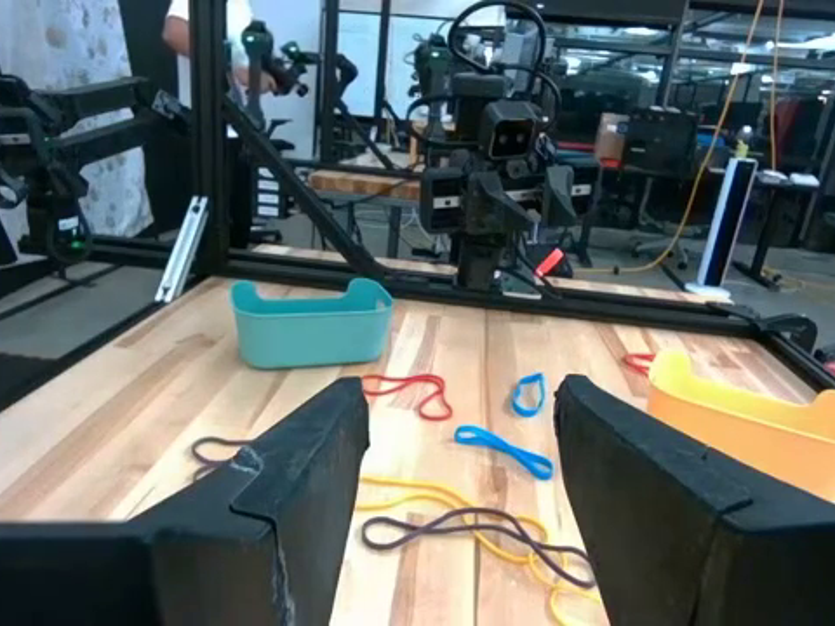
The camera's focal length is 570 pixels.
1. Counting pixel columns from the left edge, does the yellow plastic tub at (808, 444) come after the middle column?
yes
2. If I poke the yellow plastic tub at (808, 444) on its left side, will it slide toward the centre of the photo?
no
